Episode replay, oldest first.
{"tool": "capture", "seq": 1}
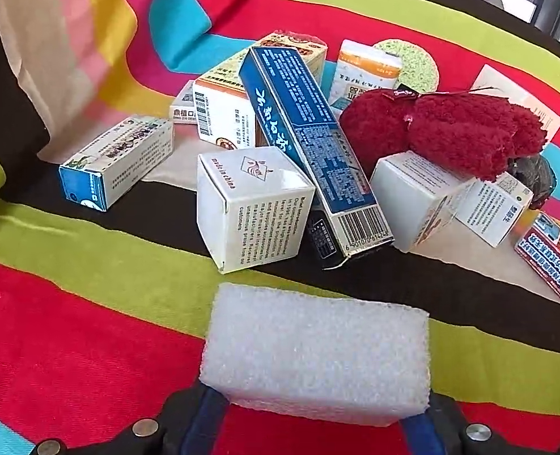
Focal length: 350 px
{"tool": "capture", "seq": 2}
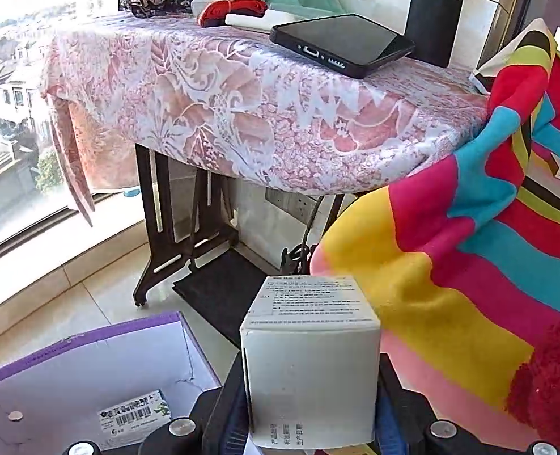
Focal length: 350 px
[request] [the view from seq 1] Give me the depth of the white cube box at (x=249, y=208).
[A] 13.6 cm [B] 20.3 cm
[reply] A
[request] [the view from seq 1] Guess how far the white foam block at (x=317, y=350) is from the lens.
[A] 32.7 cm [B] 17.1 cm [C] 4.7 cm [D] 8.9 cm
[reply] D
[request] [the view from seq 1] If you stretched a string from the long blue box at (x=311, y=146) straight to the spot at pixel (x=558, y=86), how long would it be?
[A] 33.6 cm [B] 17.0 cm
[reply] A
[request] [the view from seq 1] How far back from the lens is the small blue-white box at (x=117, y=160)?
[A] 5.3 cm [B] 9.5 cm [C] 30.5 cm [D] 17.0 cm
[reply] D
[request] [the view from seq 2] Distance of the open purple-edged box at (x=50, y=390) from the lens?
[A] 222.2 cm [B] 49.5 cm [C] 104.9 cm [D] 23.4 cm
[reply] D
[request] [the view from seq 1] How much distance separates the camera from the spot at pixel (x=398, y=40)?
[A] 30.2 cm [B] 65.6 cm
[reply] A
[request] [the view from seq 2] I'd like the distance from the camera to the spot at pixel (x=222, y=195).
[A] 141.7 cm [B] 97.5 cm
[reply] B
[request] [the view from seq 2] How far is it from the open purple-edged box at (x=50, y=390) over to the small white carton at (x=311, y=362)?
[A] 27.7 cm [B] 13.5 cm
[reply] A
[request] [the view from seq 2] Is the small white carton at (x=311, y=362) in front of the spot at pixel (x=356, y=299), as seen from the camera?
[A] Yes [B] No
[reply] A
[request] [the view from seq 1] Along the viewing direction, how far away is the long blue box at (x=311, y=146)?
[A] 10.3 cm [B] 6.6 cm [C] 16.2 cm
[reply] C
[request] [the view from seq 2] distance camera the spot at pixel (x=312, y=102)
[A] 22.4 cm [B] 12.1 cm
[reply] A
